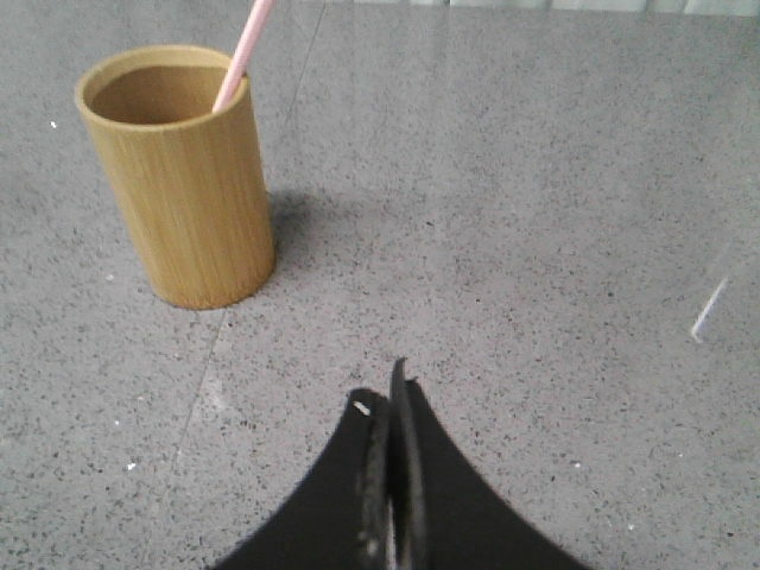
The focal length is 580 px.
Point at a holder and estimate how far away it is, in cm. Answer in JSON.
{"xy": [184, 178], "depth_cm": 28.8}
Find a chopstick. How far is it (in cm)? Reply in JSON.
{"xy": [244, 54], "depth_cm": 29.0}
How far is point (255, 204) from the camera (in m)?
0.336
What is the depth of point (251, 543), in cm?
6.6
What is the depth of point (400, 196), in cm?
43.6
